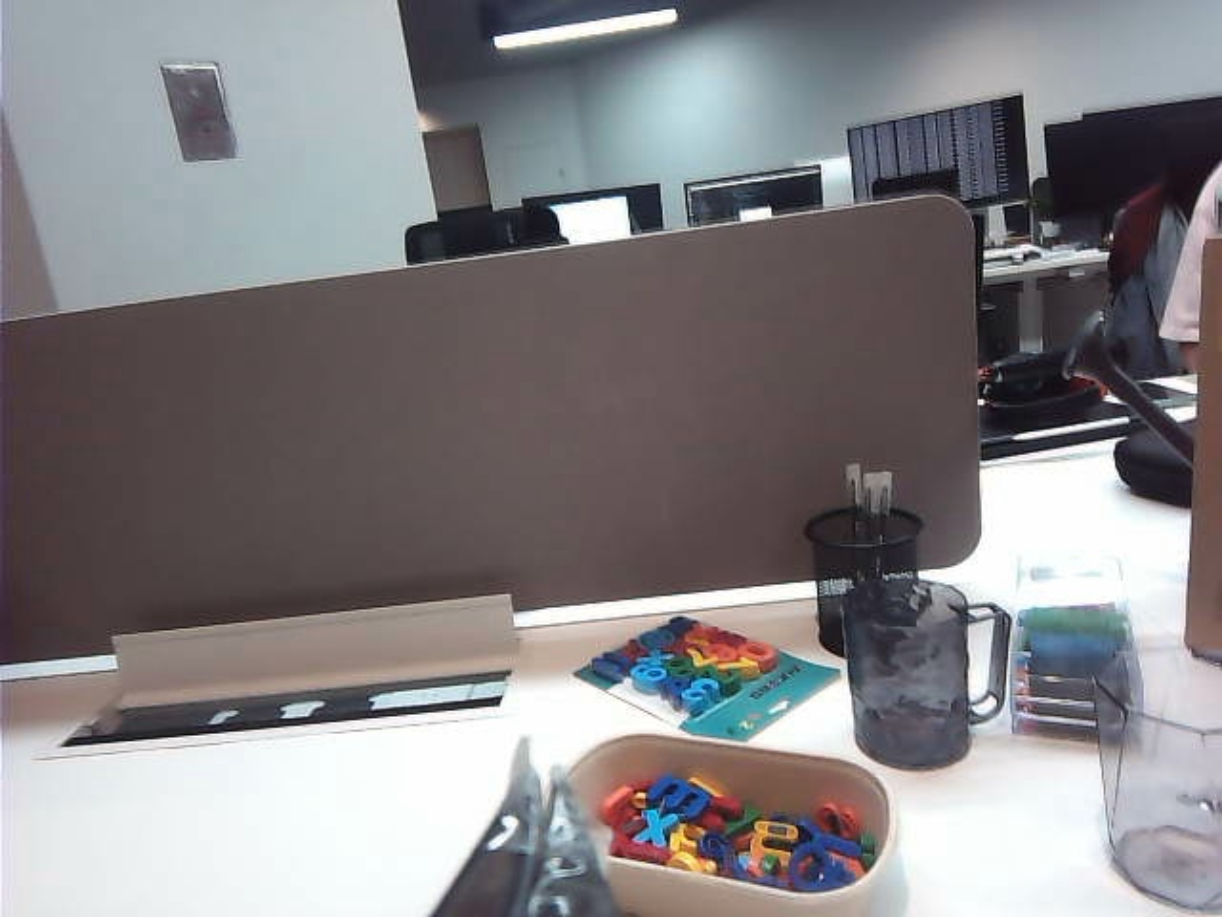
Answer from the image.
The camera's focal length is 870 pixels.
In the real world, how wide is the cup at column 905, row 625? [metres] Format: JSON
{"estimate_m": 0.108}
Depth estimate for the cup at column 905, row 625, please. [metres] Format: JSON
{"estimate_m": 0.522}
